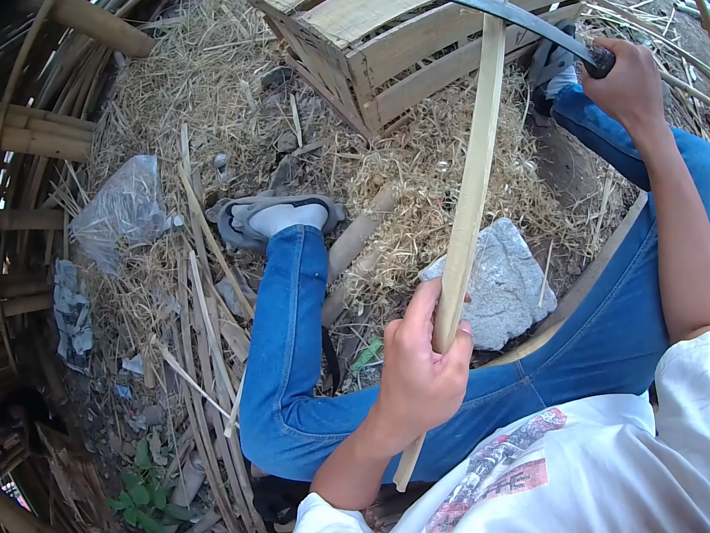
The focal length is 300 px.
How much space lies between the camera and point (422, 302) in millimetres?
224

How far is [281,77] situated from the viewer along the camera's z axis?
652 millimetres

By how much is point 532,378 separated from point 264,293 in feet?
1.45

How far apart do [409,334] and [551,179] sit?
1.834 ft

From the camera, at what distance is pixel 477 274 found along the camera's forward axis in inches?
18.98

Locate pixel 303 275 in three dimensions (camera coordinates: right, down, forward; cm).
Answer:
(-8.9, 1.5, 51.9)

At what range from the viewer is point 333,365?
63.0 cm

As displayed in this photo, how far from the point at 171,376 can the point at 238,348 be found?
0.33 metres

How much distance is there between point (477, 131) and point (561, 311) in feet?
1.62

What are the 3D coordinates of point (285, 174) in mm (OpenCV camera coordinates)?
(-164, -215, 668)

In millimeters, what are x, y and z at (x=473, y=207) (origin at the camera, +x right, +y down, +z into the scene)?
(86, -44, 205)

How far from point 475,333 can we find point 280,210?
0.43m

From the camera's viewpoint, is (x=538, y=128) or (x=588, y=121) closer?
(x=588, y=121)

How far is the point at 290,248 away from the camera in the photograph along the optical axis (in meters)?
0.54

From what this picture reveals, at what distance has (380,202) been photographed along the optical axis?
1.837 feet

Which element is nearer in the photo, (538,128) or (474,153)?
(474,153)

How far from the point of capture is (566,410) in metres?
0.26

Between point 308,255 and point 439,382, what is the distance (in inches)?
14.91

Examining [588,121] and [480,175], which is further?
[588,121]

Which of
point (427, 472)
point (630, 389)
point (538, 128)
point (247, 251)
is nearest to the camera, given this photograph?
point (630, 389)

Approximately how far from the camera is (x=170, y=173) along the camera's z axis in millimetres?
704

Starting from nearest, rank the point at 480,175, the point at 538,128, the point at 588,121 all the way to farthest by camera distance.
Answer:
the point at 480,175, the point at 588,121, the point at 538,128

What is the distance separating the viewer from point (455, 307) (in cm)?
21.7
